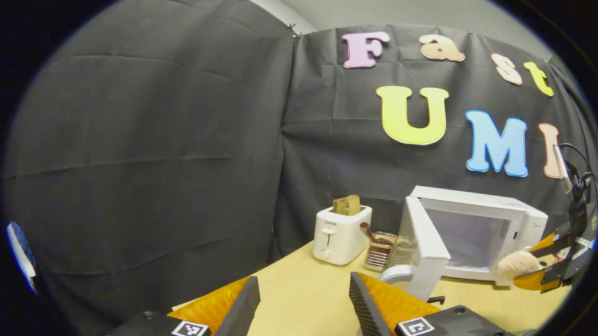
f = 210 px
[request] Along the viewing direction, how far away is point (x=446, y=261), in inches? Round it. Number only.
[reply] 5
[request] Please compute the straight-line distance between point (x=417, y=65) and point (x=349, y=109). Measure in inches. Round it. Number only.
[reply] 20
[request] Need depth of point (x=191, y=309) from the camera. Measure in inches. Round it. Number only.
[reply] 3
[request] camera to point (x=286, y=295) distance pls
Measure in inches. Round it. Number only.
[reply] 15
[request] camera to point (x=460, y=149) distance pls
Measure in inches. Round it. Number only.
[reply] 28
[request] Which one is more distant from the lens: point (x=209, y=49) or point (x=417, y=65)?
[reply] point (x=417, y=65)
[request] Point (x=349, y=109) is how far from the camera, in inches? Round it. Number only.
[reply] 39
